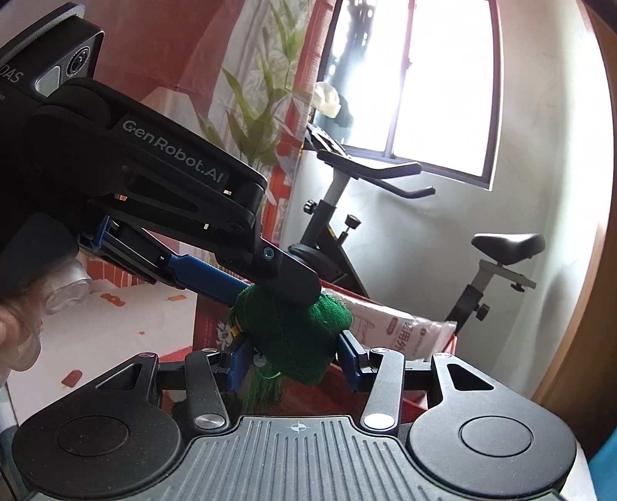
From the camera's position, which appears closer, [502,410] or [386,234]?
[502,410]

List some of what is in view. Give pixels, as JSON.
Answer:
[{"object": "green tassel", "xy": [262, 388]}]

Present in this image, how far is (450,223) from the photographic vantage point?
103.1 cm

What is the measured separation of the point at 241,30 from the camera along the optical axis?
20.97 inches

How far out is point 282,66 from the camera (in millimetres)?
696

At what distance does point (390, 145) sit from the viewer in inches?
49.66

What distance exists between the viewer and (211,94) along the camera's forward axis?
56.5 centimetres

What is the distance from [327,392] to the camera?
25.4 cm

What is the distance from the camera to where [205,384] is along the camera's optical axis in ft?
0.25

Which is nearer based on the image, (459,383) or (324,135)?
(459,383)

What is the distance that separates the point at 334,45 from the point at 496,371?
6.354 ft

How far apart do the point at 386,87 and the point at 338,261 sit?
103.5cm

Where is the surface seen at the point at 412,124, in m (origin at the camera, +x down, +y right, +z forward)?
(-0.718, 0.579, 1.203)

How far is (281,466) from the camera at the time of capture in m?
0.04

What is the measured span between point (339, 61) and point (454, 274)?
54.35 inches

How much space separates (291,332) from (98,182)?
106 millimetres

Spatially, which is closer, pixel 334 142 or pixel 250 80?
pixel 250 80

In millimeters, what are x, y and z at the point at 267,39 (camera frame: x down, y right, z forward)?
(-641, -75, 609)
